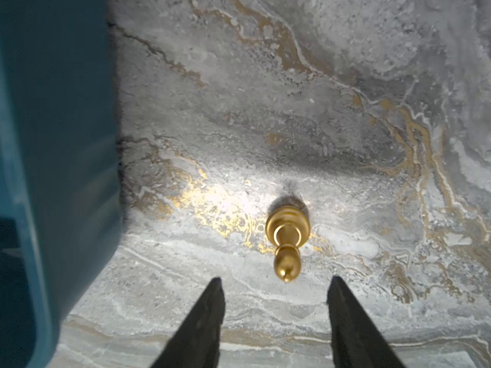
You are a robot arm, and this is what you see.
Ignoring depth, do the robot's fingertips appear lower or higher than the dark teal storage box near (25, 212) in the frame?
Lower.
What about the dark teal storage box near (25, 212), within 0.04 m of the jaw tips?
No.
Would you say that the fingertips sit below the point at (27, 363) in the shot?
No.
